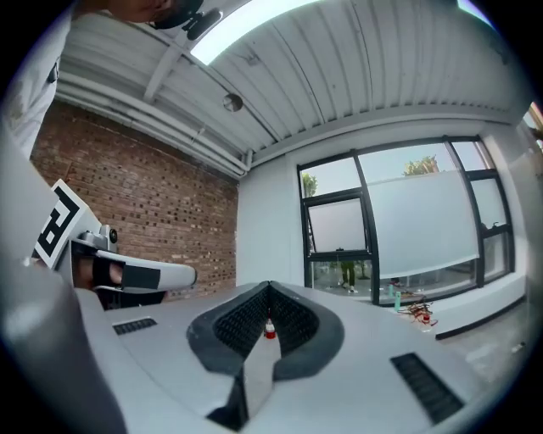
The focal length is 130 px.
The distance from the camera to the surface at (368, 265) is 1.39 metres.
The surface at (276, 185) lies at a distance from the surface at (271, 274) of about 1.35 metres.
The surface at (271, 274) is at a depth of 1.74 metres.
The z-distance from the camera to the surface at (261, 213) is 2.05 metres.
